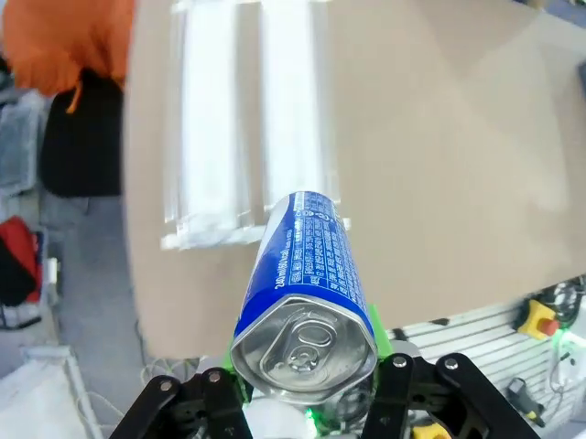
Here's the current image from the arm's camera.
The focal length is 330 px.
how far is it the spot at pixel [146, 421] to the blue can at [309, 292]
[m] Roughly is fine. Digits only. 0.07
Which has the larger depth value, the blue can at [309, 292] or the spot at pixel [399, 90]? spot at pixel [399, 90]
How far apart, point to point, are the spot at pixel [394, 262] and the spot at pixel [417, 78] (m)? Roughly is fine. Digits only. 0.29
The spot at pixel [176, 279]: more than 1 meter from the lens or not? no
